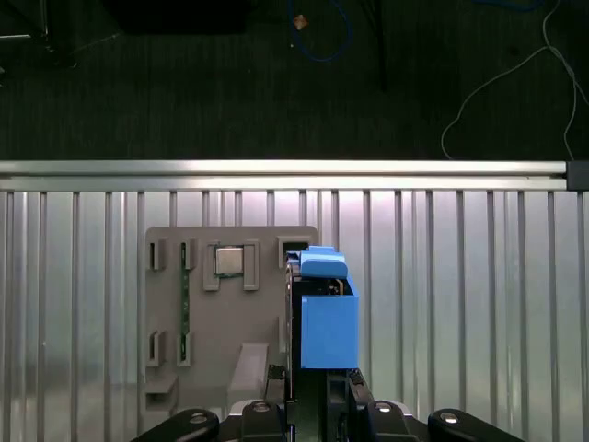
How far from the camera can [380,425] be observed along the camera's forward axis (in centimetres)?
10.0

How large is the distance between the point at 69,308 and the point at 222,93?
1.00 meters

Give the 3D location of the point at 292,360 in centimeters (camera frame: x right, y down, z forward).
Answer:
(-0.1, 4.8, 13.0)

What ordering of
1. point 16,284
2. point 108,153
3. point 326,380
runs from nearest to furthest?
point 326,380, point 16,284, point 108,153

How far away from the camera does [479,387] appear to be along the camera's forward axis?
452 millimetres

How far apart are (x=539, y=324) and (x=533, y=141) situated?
3.683ft

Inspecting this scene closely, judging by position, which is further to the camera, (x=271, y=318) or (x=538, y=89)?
(x=538, y=89)

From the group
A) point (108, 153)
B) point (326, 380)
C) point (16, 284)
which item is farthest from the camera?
point (108, 153)

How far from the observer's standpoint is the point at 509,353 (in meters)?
0.45

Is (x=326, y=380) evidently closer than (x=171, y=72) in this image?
Yes

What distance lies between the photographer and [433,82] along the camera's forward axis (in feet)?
4.29

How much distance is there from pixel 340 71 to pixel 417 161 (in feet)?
3.12

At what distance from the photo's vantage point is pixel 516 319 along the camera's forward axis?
456 millimetres

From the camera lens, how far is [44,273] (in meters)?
0.44

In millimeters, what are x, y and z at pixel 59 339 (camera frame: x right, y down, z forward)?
(-285, 138, 436)

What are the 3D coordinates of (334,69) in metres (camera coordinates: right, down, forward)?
(0.141, -0.550, 1.283)

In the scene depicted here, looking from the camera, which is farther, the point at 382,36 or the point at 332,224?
the point at 382,36

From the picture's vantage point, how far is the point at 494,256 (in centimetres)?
45.7

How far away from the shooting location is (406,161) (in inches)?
17.90

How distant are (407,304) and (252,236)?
0.685 ft

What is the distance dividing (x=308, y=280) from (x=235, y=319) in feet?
1.06

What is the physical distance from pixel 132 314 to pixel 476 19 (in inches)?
59.50

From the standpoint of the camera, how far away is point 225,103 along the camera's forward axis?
1.27 meters
